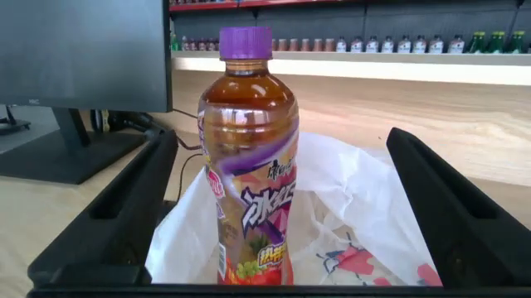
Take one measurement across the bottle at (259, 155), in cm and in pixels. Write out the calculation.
Physical size ~ 5.5 cm
Edge pixels: (205, 155), (294, 155)
Size in pixels = 294 - 205 = 89 px
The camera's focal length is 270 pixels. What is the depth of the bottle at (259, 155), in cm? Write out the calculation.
Depth = focal length * physical size / size in pixels = 270 * 5.5 / 89 = 16.7 cm
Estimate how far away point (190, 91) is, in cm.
56.6
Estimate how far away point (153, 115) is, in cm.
62.4
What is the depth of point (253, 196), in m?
0.164
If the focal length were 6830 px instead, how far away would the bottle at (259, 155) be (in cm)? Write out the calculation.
Depth = focal length * physical size / size in pixels = 6830 * 5.5 / 89 = 422.1 cm
